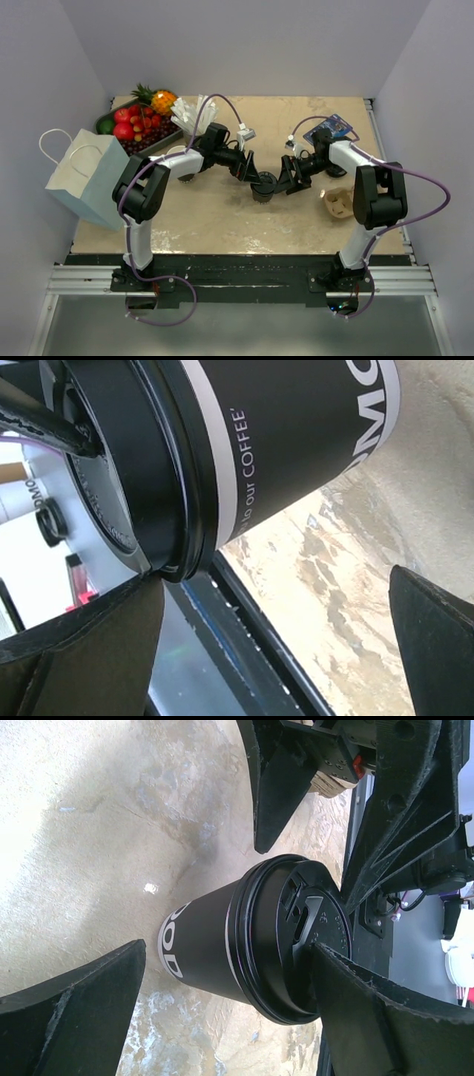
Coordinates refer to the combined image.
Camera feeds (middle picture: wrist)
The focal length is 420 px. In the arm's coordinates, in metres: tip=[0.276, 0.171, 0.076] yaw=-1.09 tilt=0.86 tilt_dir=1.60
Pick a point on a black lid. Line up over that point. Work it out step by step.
Black lid: pixel (117, 446)
Spot straight below the gripper: (400, 505)
Offset right in the image ≈ -0.008 m
Offset up in the image ≈ 0.058 m
Image right, in the arm's axes = (cos(yaw), sin(yaw)) = (cos(-1.09), sin(-1.09)) = (0.462, -0.887)
Image up, in the arm's axes = (-sin(yaw), cos(yaw)) = (0.887, 0.462)
Move = offset right × image right + offset up × image up = -0.008 × (0.462, -0.887) + 0.058 × (0.887, 0.462) = (0.048, 0.034) m
Goal = tip + move = (0.276, 0.171) + (0.048, 0.034) = (0.324, 0.205) m
Distance to move = √(0.048² + 0.034²) = 0.059 m
Lined up before moving (within 0.02 m)? 0.059 ≥ 0.02, so no
